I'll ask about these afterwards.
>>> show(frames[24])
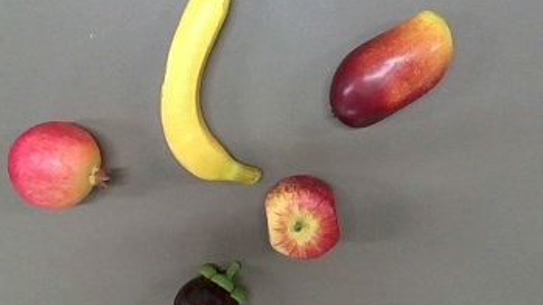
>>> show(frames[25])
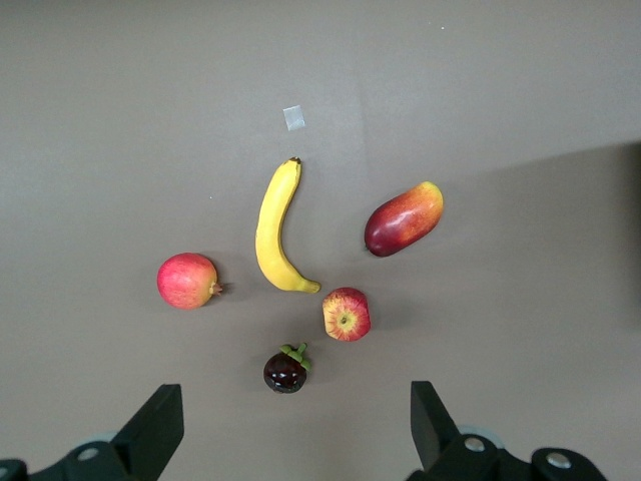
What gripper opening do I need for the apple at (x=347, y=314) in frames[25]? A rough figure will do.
My estimate is 6 cm.

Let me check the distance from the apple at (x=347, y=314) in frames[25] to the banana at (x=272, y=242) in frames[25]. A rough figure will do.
It comes to 14 cm.

